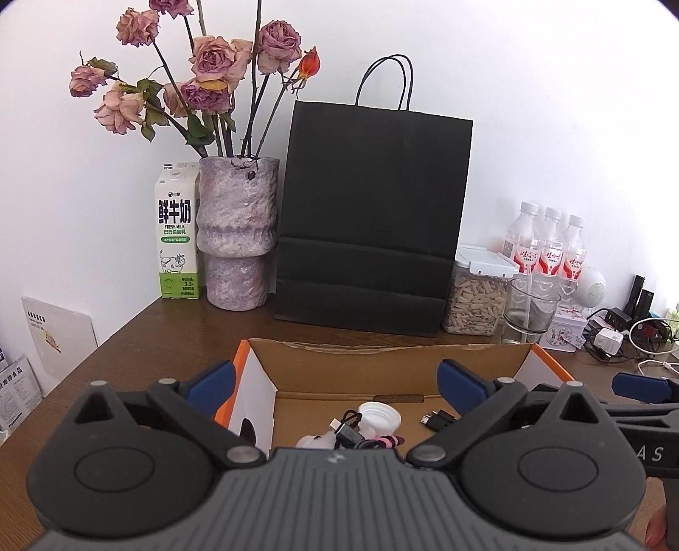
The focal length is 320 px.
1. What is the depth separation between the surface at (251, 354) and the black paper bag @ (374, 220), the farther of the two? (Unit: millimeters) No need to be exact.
~147 millimeters
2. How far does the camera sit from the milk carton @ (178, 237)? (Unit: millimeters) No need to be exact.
~471 millimeters
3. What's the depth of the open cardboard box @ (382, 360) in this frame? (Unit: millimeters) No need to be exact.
~309 millimeters
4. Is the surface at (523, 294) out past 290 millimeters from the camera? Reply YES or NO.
YES
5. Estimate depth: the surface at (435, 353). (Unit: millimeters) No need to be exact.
~311 millimeters
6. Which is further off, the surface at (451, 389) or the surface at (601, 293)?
The surface at (601, 293)
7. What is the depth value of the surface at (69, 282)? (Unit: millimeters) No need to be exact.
~634 millimeters
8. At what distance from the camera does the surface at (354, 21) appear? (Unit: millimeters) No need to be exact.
~411 millimeters
